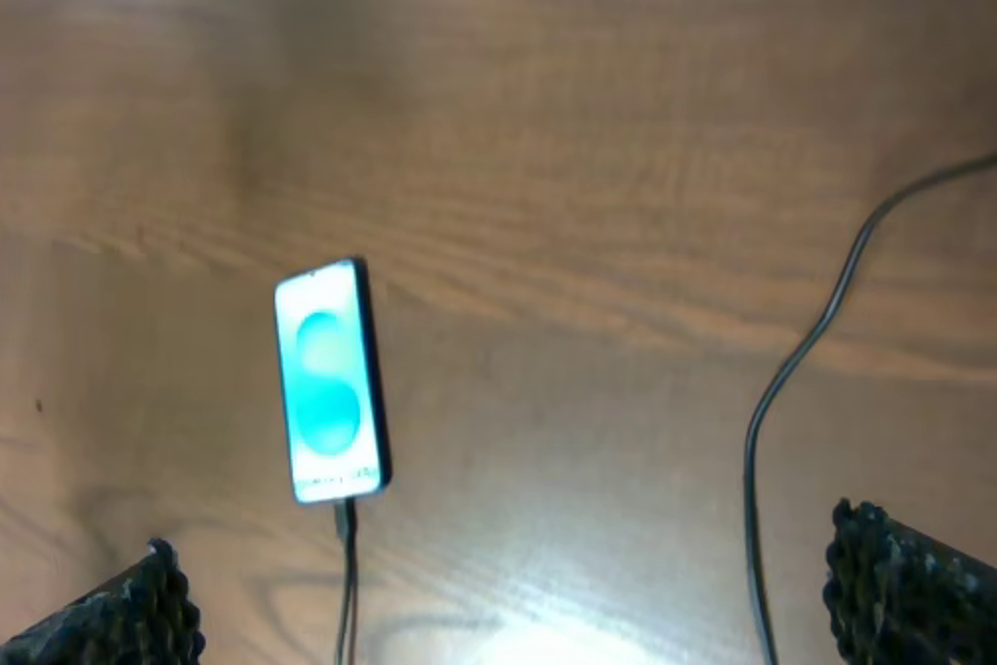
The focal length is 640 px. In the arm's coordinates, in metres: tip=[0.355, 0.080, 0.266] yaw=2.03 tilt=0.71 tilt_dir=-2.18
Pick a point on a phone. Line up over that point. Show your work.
Phone: at (329, 369)
Going straight down, the gripper lands at: (687, 504)
Error right in the image ≈ -0.231 m
Error up in the image ≈ 0.084 m
Image right, in the arm's axes = (cos(yaw), sin(yaw)) = (cos(2.03), sin(2.03)) = (-0.443, 0.896)
Image up, in the arm's axes = (-sin(yaw), cos(yaw)) = (-0.896, -0.443)
Move = error right × image right + error up × image up = -0.231 × (-0.443, 0.896) + 0.084 × (-0.896, -0.443) = (0.027, -0.244) m
Goal = tip + move = (0.355, 0.080) + (0.027, -0.244) = (0.382, -0.164) m
Length of the move = √(0.027² + (-0.244)²) = 0.245 m
Lined up before the move (within 0.02 m)? 0.245 ≥ 0.02, so no
